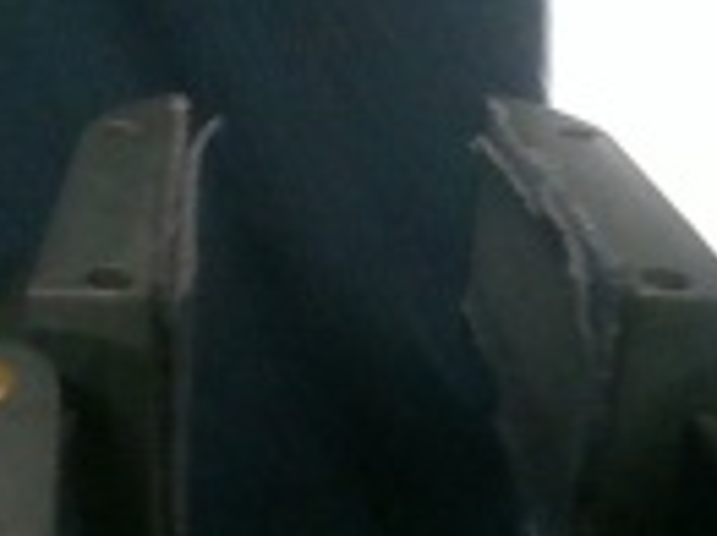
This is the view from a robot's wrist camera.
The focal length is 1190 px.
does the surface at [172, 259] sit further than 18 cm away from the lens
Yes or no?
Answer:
no
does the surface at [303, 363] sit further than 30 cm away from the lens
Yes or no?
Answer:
no
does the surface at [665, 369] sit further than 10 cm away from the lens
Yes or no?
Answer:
no
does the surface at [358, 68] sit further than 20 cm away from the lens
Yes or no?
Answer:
no
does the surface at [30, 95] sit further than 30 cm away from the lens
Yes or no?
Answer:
no
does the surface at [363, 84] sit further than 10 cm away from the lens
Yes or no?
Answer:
yes
